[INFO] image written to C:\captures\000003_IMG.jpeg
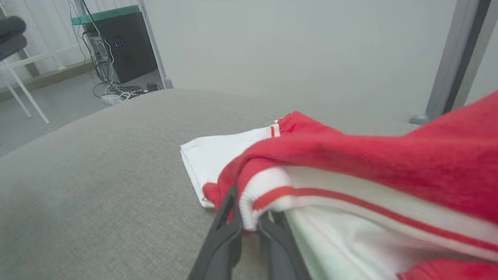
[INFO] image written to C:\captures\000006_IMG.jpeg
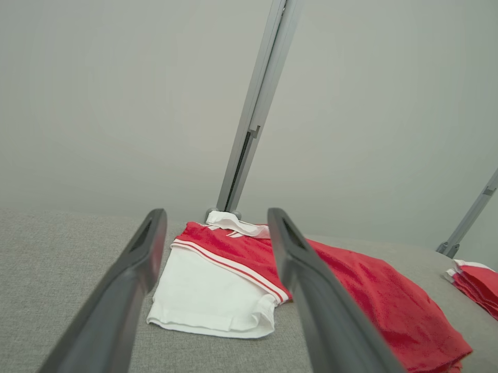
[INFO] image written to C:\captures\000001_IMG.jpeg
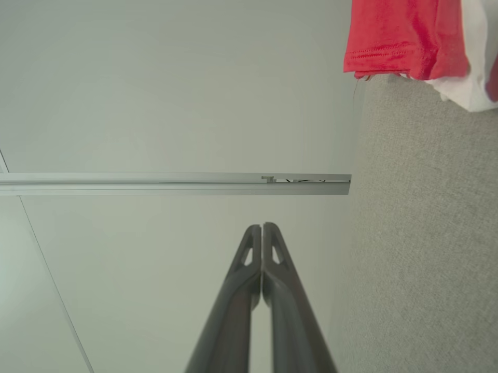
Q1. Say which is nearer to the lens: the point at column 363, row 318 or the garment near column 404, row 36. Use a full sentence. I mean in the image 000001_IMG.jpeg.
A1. Of the point at column 363, row 318 and the garment near column 404, row 36, the lower depth value goes to the garment near column 404, row 36.

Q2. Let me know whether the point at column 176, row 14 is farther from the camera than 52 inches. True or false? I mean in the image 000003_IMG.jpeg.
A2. False

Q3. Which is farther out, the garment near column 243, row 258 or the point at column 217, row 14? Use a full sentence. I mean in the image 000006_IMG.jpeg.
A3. Between the garment near column 243, row 258 and the point at column 217, row 14, the one lying at greater depth is the point at column 217, row 14.

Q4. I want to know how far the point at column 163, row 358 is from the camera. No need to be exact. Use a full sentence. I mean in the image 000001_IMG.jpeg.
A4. The depth of the point at column 163, row 358 is 39 inches.

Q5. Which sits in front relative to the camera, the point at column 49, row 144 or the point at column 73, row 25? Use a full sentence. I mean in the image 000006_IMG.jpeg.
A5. Of the two, the point at column 49, row 144 and the point at column 73, row 25, the one nearest the camera is the point at column 73, row 25.

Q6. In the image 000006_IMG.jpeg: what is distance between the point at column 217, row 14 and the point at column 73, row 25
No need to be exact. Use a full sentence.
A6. The 3D distance between the point at column 217, row 14 and the point at column 73, row 25 comes to 12 inches.

